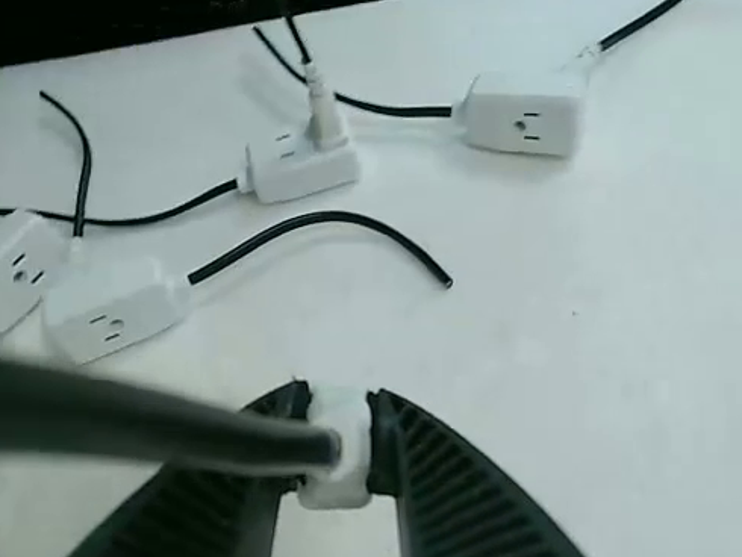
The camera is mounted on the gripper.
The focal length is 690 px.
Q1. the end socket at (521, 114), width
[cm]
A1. ~3.1 centimetres

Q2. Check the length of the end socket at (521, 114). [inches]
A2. ~1.9 inches

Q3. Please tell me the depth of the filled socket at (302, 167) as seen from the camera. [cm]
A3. ~28.4 centimetres

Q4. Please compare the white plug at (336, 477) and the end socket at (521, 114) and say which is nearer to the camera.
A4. The white plug

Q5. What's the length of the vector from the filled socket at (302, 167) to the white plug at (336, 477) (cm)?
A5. ~18.7 centimetres

